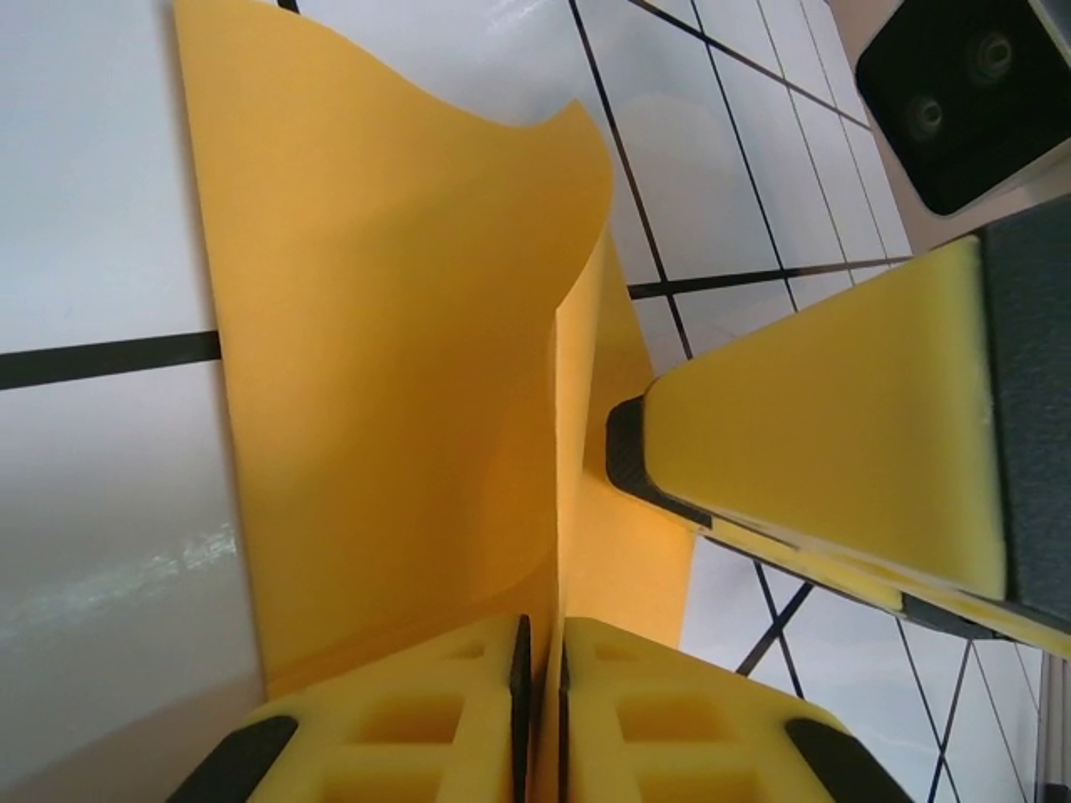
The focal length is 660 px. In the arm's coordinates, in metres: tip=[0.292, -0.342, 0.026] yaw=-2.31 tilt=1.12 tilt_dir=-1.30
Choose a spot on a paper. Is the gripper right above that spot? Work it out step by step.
Paper: pixel (402, 368)
Spot straight below the gripper: (542, 646)
Gap right in the image ≈ -0.016 m
Gap up in the image ≈ 0.043 m
Image right, in the arm's axes = (cos(yaw), sin(yaw)) = (cos(-2.31), sin(-2.31)) = (-0.674, -0.739)
Image up, in the arm's axes = (-sin(yaw), cos(yaw)) = (0.739, -0.674)
Move = gap right × image right + gap up × image up = -0.016 × (-0.674, -0.739) + 0.043 × (0.739, -0.674) = (0.043, -0.017) m
New position = tip + move = (0.292, -0.342) + (0.043, -0.017) = (0.335, -0.359) m
Length of the move = √(0.043² + (-0.017)²) = 0.046 m
Lined up (within 0.02 m)? 0.046 ≥ 0.02, so no
